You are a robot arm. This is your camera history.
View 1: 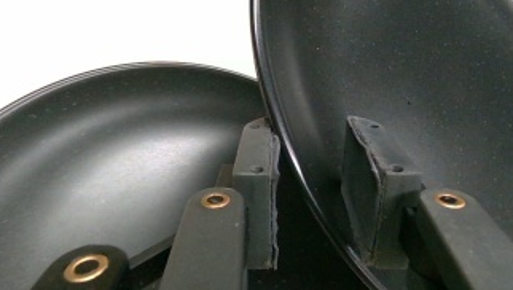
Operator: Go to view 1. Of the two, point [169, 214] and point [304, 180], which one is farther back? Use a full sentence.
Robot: Checking point [169, 214] against point [304, 180], the farther from the camera turns out to be point [169, 214].
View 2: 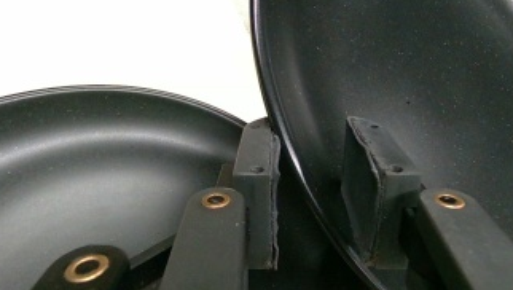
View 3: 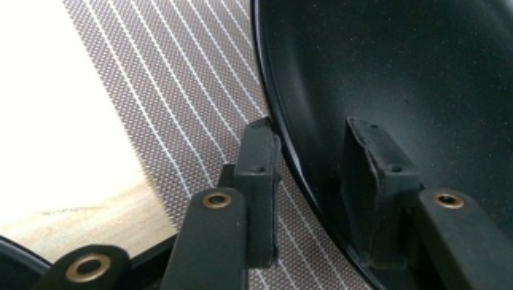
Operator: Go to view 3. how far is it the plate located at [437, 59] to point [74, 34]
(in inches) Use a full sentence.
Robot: The vector from the plate located at [437, 59] to point [74, 34] has a length of 7.6 inches.
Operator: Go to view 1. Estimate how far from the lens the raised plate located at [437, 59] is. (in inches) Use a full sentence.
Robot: The estimated depth of the raised plate located at [437, 59] from the camera is 6.5 inches.
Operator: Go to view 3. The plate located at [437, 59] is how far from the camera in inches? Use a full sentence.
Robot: The distance from the camera to the plate located at [437, 59] is 6.7 inches.
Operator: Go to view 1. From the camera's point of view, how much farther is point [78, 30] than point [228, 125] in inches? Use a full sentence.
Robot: The extra depth of point [78, 30] over point [228, 125] is 1.2 inches.
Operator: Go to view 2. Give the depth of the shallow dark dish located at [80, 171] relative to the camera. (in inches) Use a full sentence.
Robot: Measured from the camera, the shallow dark dish located at [80, 171] is 6.5 inches away.
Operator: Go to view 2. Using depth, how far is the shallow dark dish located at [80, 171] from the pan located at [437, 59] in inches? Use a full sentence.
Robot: distance from the shallow dark dish located at [80, 171] to the pan located at [437, 59] is roughly 7.2 inches
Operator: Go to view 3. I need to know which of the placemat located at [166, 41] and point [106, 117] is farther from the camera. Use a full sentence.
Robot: Looking at the placemat located at [166, 41] and point [106, 117], the one further back is the placemat located at [166, 41].
